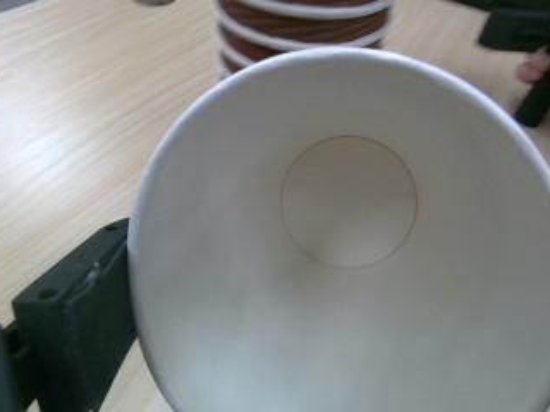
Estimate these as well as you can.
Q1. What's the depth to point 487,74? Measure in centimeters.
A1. Roughly 37.8 cm from the viewpoint.

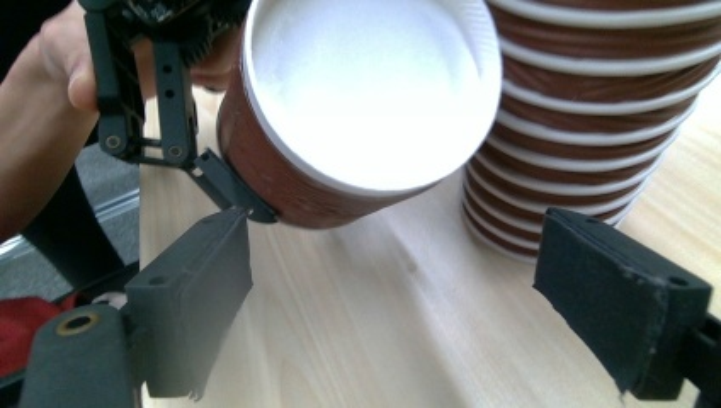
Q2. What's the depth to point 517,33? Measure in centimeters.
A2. Roughly 12.4 cm from the viewpoint.

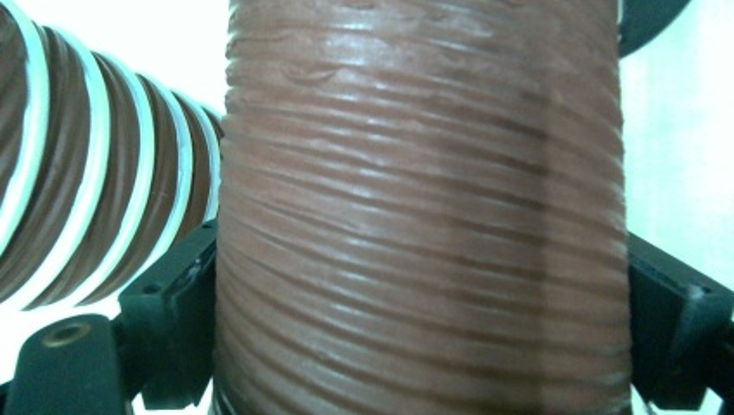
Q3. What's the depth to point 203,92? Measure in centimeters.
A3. Roughly 20.2 cm from the viewpoint.

